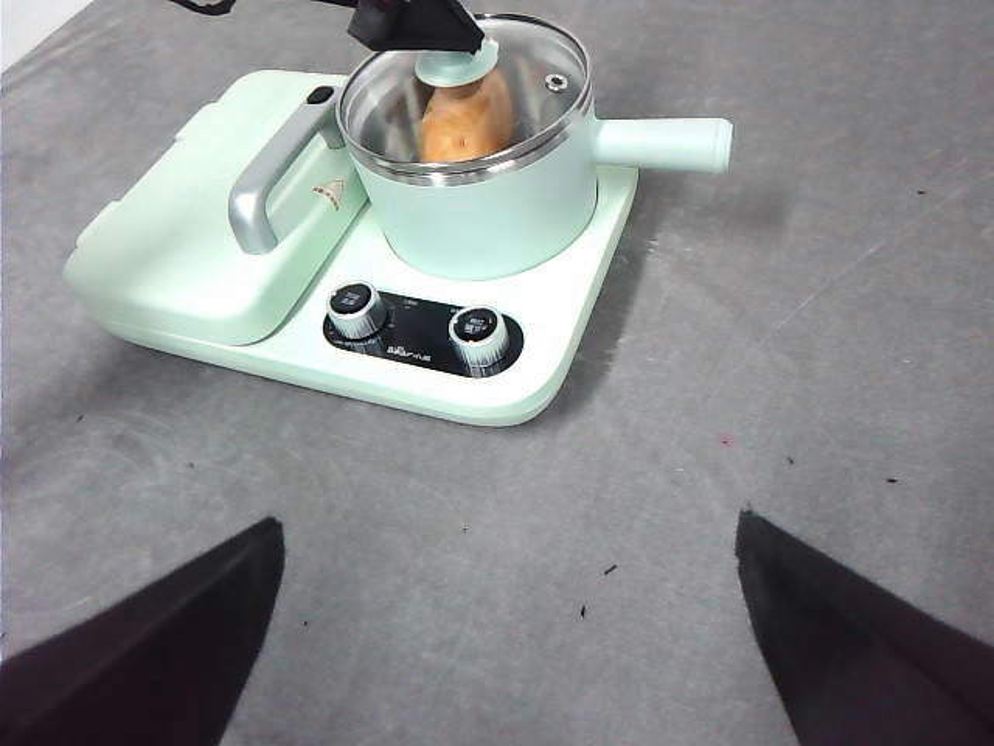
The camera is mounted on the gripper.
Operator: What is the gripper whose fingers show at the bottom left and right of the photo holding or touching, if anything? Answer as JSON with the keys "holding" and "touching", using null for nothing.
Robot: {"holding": null, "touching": null}
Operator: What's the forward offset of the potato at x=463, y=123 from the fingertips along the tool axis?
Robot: 342 millimeters
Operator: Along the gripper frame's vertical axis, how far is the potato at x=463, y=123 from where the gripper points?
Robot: up: 58 millimeters
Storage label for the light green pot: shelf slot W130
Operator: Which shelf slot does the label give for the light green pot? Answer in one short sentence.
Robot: The label gives shelf slot W130.
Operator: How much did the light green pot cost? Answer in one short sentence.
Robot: I can't tell the pot's price from the photo.
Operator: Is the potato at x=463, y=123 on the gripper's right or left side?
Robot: left
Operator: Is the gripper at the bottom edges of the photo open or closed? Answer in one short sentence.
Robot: The gripper is open.
